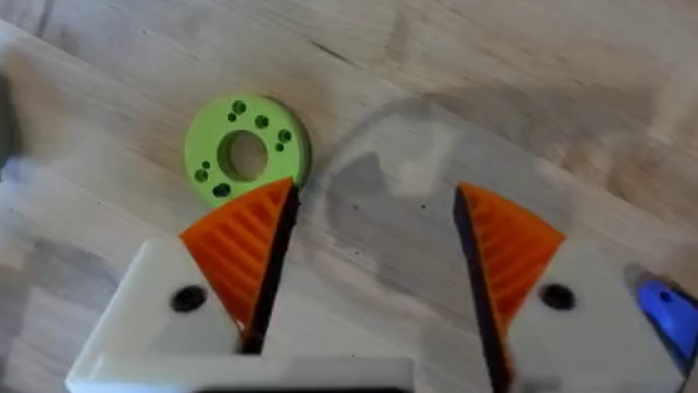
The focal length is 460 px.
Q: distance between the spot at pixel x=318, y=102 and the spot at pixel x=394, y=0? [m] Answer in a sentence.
Measured in 3D, the distance from the spot at pixel x=318, y=102 to the spot at pixel x=394, y=0 is 0.089 m.
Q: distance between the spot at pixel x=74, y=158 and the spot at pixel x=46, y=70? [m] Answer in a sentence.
Measured in 3D, the distance from the spot at pixel x=74, y=158 to the spot at pixel x=46, y=70 is 0.071 m.
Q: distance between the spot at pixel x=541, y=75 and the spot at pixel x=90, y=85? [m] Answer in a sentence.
Measured in 3D, the distance from the spot at pixel x=541, y=75 to the spot at pixel x=90, y=85 is 0.337 m.
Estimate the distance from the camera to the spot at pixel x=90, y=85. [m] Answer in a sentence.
Looking through the camera, the spot at pixel x=90, y=85 is about 0.360 m away.
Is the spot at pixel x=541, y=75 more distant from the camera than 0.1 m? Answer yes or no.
yes
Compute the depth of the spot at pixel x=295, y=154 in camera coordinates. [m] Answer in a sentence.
From where the picture was taken, the spot at pixel x=295, y=154 is about 0.324 m away.
